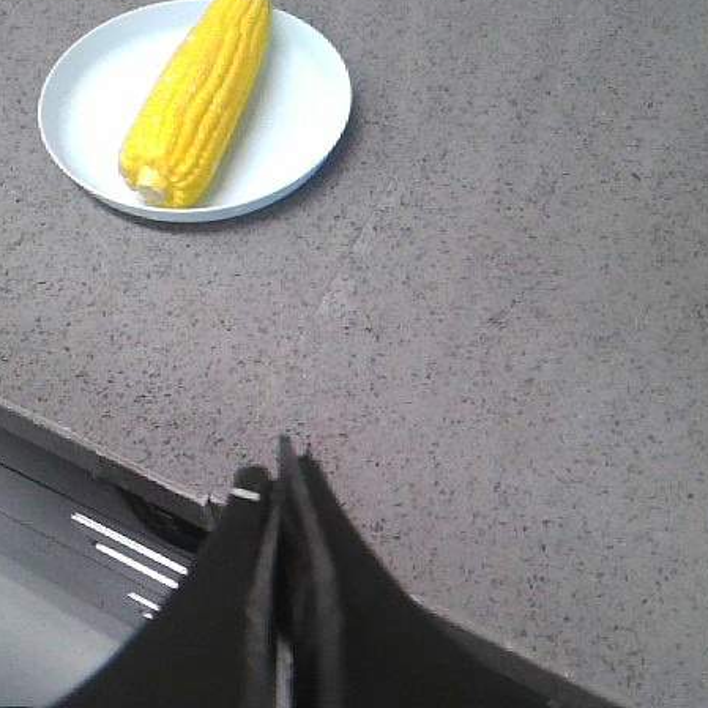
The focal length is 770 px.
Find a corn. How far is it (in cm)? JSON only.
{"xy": [175, 144], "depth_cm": 40.0}
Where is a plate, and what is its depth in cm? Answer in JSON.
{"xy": [95, 89], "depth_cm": 48.3}
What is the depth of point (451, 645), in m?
0.07
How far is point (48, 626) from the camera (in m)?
1.16
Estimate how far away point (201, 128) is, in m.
0.41
